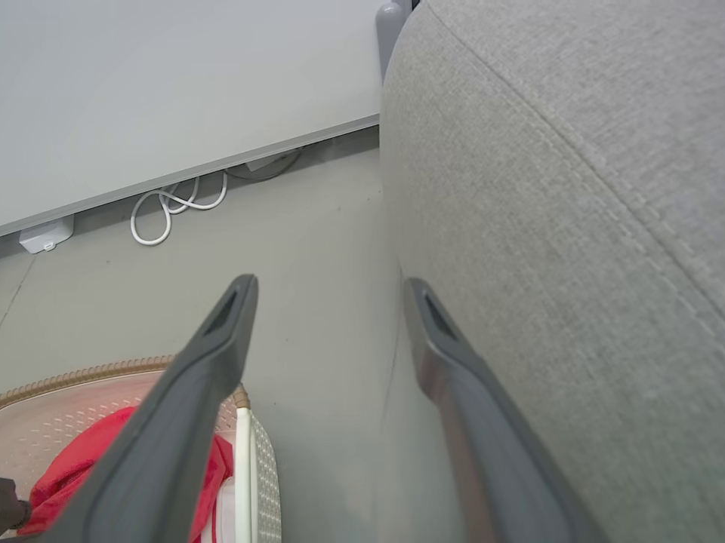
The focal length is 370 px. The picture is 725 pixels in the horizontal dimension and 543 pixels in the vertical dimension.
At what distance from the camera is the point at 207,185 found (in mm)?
717

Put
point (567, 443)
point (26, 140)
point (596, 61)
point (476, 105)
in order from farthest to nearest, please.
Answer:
point (26, 140) > point (476, 105) > point (596, 61) > point (567, 443)

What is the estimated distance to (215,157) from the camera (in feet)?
2.05

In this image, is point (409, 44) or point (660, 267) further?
point (409, 44)

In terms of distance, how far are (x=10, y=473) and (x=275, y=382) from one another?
0.28m

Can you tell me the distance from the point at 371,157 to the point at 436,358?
0.67 metres

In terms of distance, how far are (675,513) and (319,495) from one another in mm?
353

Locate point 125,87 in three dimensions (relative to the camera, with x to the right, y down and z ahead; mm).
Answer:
(-347, -272, 503)

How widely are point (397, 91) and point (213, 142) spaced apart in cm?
44.7

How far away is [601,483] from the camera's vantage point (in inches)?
4.39

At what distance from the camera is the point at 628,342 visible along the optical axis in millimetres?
108

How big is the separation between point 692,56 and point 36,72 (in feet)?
2.25

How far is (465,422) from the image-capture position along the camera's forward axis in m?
0.07

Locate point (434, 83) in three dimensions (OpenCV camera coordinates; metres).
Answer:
(0.042, -0.111, 0.218)

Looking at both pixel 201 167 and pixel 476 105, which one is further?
pixel 201 167

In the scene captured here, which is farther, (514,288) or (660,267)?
(514,288)

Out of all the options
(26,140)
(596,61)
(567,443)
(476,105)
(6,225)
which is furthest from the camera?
(6,225)

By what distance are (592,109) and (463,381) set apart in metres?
0.12

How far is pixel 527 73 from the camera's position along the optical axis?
16.4 cm

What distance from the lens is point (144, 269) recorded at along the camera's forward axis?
60.3cm

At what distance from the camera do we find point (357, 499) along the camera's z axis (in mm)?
370

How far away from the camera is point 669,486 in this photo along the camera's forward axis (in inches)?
3.70

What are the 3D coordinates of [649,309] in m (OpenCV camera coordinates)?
(0.078, 0.010, 0.105)
